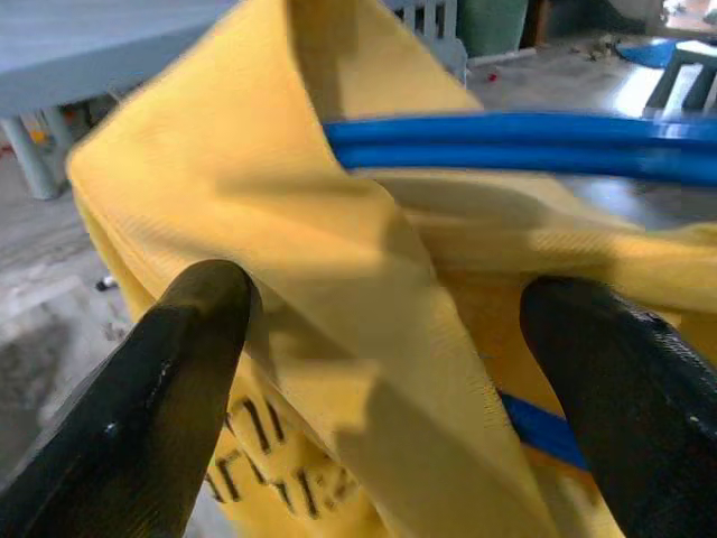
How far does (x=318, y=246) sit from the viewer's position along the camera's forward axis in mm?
90

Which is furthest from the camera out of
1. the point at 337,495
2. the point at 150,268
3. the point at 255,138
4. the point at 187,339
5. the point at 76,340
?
the point at 76,340

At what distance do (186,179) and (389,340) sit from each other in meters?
0.06

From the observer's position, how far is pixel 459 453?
0.10 metres

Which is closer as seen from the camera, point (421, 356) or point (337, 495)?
point (421, 356)

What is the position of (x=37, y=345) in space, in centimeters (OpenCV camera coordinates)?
(-71.9, 16.8, 99.8)

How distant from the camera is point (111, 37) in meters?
0.51

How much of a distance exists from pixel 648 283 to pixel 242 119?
3.30 inches

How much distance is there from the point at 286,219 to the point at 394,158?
26 mm

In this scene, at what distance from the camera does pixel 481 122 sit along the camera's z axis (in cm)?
7.2

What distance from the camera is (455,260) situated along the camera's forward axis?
0.09 metres

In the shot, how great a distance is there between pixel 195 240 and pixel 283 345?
0.099 ft

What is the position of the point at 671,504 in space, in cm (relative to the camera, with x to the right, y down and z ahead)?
(4.1, 3.1, 6.0)

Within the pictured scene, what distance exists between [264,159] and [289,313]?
0.03 meters

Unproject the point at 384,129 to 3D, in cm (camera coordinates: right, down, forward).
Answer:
(0.4, -2.4, 7.7)

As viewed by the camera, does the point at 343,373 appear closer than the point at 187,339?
No

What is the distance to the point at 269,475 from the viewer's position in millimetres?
144

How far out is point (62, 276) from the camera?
112.7 cm

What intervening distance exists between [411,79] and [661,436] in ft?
0.30

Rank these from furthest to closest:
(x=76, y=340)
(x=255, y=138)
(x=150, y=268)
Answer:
(x=76, y=340) > (x=150, y=268) > (x=255, y=138)

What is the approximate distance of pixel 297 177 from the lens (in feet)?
0.29

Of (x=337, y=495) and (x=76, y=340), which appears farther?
(x=76, y=340)

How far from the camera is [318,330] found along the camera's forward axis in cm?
9.5
